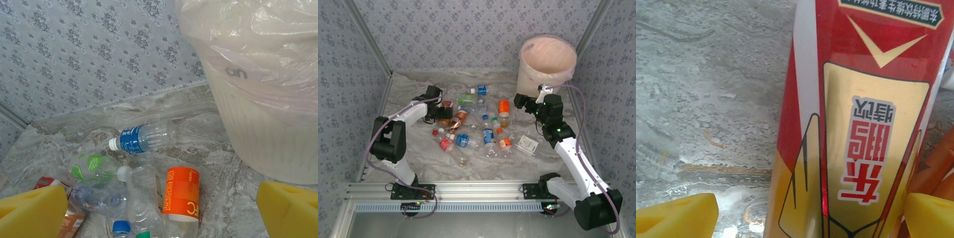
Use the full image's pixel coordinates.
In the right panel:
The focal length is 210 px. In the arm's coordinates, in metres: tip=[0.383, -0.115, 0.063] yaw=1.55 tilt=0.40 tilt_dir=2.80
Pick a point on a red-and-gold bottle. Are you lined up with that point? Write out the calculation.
Red-and-gold bottle: pixel (858, 132)
Where the gripper would land: (810, 205)
Offset right in the picture ≈ 0.014 m
Offset up in the picture ≈ 0.035 m
Picture right, in the arm's axes = (cos(yaw), sin(yaw)) = (cos(1.55), sin(1.55)) = (0.021, 1.000)
Picture up, in the arm's axes = (-sin(yaw), cos(yaw)) = (-1.000, 0.021)
Move = offset right * picture right + offset up * picture up = 0.014 * (0.021, 1.000) + 0.035 * (-1.000, 0.021) = (-0.035, 0.015) m
New position = tip + move = (0.383, -0.115) + (-0.035, 0.015) = (0.348, -0.100) m
Distance to move = sqrt((-0.035)^2 + 0.015^2) = 0.038 m
Lined up (within 0.02 m)? 0.038 >= 0.02, so no
